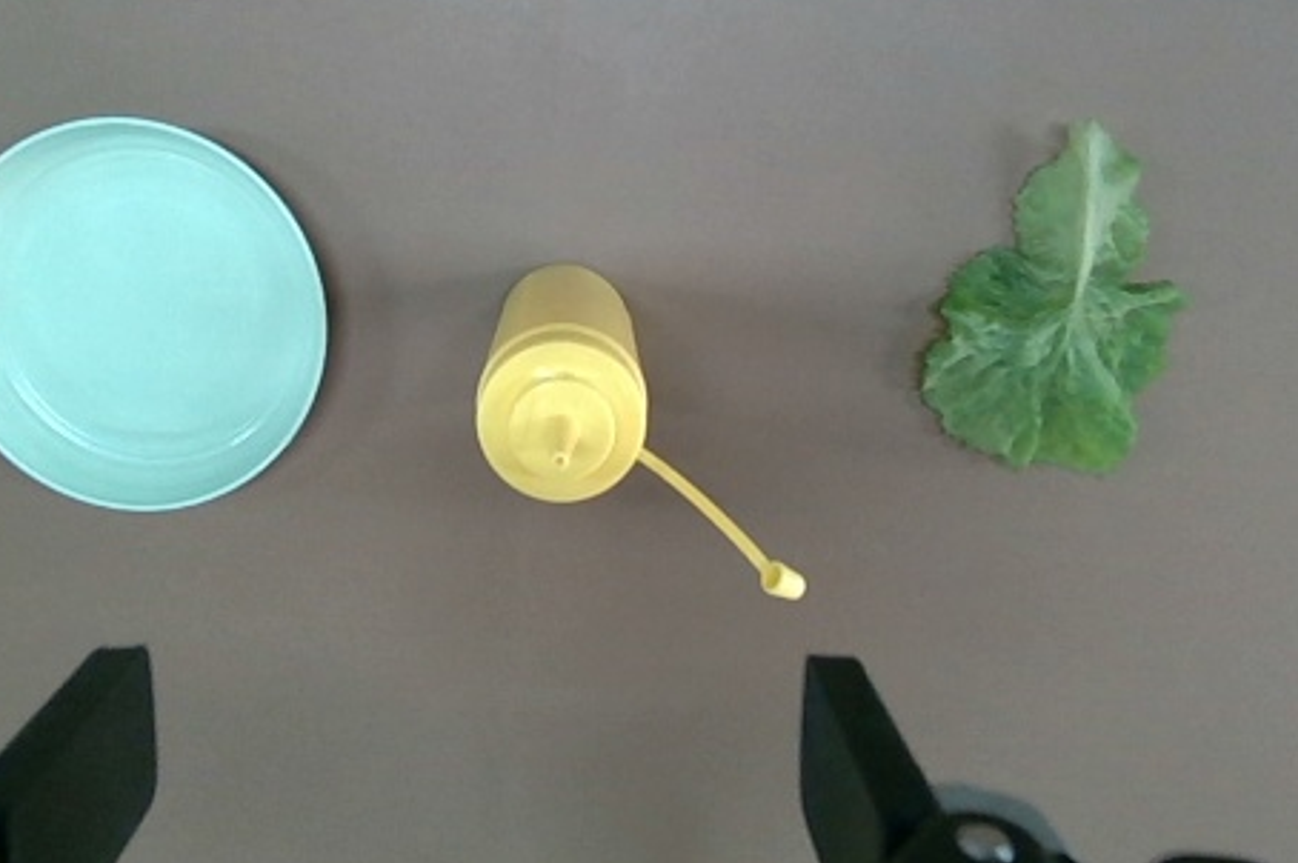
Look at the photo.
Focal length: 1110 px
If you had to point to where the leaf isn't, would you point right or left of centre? left
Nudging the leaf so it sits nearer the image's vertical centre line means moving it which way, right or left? left
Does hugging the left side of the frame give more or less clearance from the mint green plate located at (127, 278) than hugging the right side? less
